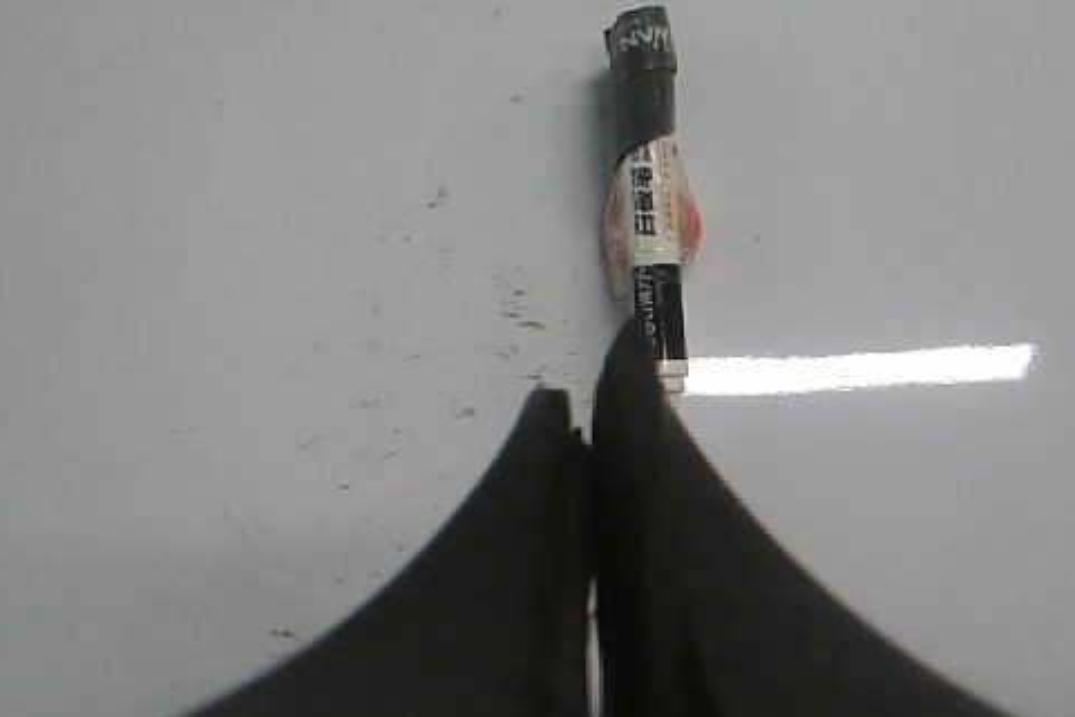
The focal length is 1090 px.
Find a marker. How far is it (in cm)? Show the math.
Location: (651, 215)
Endpoints: (609, 199), (691, 199)
Apparent size = 691 − 609 = 82 px
Real size ≈ 2.5 cm
Depth = focal length × real size / apparent size = 1090 × 2.5 / 82 = 33.2 cm
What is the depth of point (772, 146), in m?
0.35
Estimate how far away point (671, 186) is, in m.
0.32
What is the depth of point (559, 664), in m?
0.07
